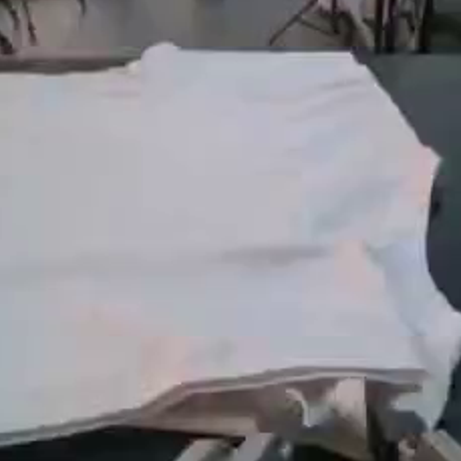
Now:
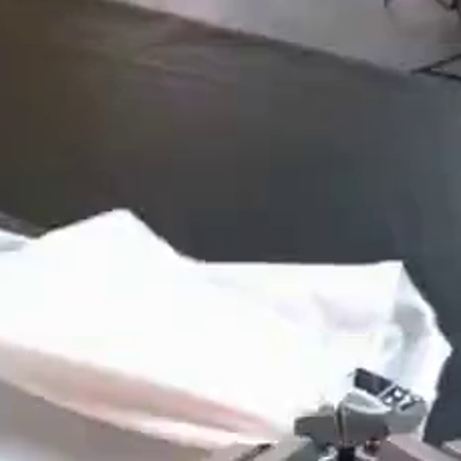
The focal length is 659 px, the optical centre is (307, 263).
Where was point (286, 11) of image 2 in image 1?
hidden
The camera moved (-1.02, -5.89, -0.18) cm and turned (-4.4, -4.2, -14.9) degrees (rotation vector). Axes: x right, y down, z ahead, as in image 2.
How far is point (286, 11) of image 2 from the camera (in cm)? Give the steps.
In image 1: hidden, so can't triangulate
Depth by eye ~ 302.2 cm
